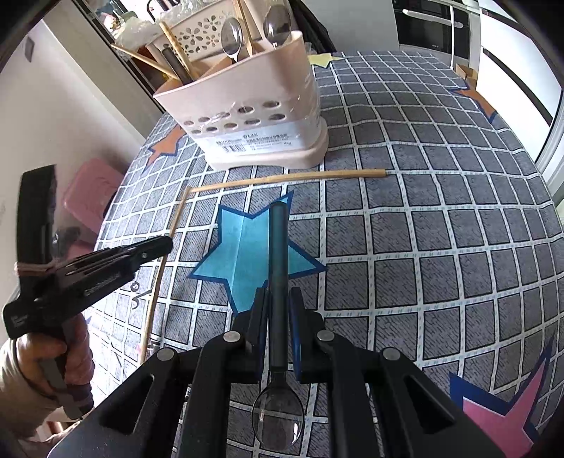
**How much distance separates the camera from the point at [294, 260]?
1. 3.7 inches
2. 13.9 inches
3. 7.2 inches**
3

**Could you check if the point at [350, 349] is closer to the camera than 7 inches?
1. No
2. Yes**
2

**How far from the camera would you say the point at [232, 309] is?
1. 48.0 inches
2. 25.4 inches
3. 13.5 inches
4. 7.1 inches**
4

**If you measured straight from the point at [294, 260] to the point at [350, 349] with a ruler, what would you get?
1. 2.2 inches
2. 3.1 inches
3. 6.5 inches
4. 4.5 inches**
4

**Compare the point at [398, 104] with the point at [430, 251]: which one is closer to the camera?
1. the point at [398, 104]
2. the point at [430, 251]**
2

